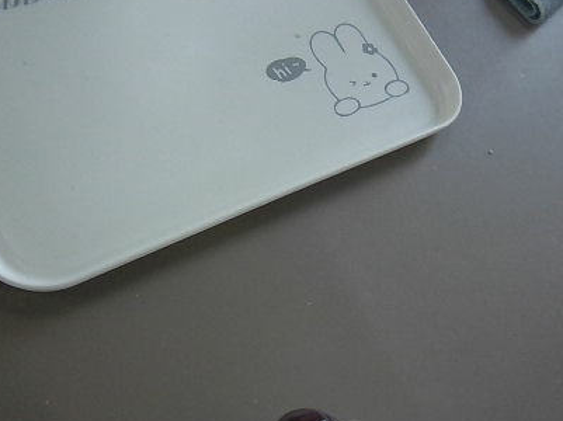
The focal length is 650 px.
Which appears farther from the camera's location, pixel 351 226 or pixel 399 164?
pixel 399 164

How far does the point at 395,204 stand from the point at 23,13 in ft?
0.785

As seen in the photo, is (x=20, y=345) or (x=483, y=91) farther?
(x=483, y=91)

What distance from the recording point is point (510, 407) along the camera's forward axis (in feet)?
1.180

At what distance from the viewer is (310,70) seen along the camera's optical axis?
421 millimetres

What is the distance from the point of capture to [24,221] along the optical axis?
0.336 metres

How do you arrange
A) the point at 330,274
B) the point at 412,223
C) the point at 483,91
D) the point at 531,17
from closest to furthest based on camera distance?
the point at 330,274
the point at 412,223
the point at 483,91
the point at 531,17

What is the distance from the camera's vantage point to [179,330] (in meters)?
0.333

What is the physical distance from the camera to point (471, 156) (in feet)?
1.402

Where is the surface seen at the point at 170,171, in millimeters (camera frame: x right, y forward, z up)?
(-61, 367, 21)

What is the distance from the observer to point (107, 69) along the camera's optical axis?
38.4 centimetres

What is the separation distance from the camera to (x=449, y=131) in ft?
1.415

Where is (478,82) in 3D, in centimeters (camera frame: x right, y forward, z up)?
(13.8, 45.6, 9.0)

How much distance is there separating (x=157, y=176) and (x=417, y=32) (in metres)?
0.208

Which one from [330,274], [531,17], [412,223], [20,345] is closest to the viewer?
[20,345]

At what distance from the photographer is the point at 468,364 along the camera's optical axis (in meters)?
0.365

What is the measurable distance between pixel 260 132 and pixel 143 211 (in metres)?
0.086

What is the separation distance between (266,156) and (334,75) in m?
0.080

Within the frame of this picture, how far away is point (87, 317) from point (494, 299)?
23.3cm

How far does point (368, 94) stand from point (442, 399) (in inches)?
7.74

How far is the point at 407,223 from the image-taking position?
1.291 feet

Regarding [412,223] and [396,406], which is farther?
[412,223]

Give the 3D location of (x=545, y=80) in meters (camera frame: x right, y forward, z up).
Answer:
(0.194, 0.475, 0.096)
